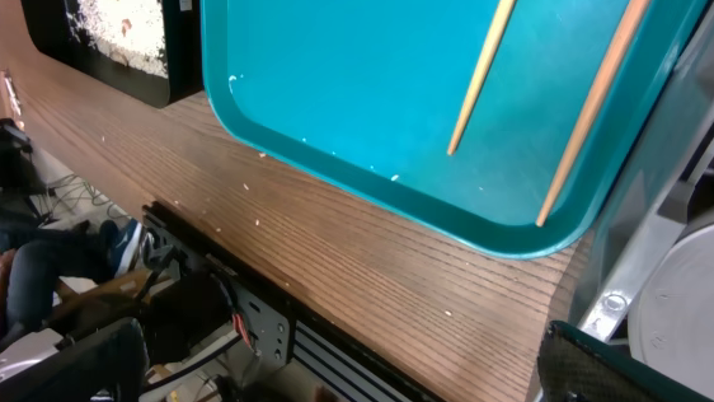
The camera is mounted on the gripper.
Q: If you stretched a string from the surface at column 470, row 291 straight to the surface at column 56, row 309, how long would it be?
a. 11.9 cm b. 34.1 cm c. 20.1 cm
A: b
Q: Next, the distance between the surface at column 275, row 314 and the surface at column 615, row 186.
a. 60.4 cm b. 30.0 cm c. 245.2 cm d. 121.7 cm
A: b
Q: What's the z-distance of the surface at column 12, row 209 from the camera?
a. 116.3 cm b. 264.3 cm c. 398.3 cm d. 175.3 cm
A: b
